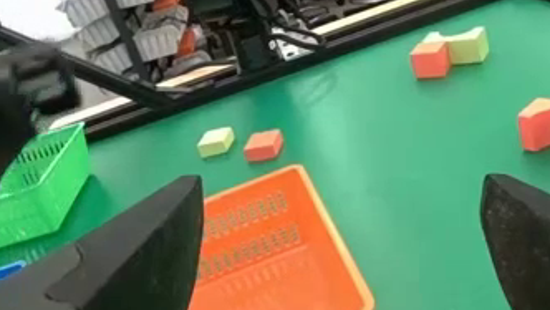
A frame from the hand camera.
<question>If the gripper moves 30 cm in the direction it points, is it still short of the yellow block near [217, 140], or not?</question>
<answer>yes</answer>
<question>Which way is the yellow block near [217, 140] from the gripper, left or right?</question>
<answer>left</answer>
